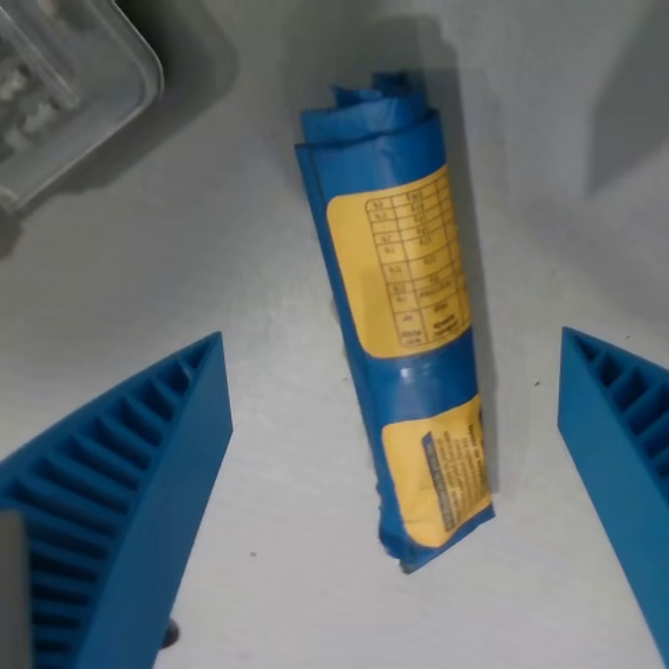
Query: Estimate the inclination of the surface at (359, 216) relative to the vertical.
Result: 71 deg.
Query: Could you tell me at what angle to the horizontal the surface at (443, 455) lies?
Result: 12 deg.
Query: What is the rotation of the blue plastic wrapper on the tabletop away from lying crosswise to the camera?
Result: 79 deg.
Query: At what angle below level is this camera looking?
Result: 65 deg.
